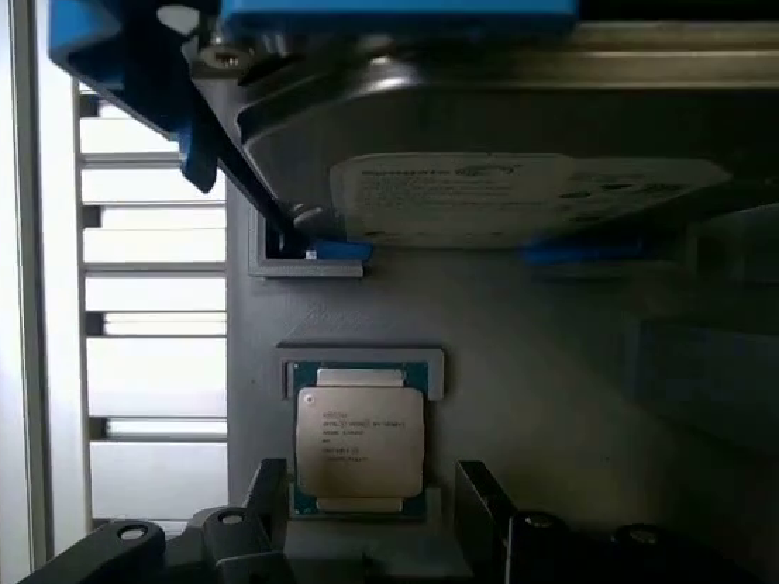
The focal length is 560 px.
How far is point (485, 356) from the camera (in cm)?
18.9
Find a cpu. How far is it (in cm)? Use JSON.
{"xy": [359, 443], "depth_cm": 17.7}
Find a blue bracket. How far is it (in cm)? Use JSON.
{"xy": [399, 0], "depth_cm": 3.7}
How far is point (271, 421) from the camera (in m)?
0.191
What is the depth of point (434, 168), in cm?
7.7
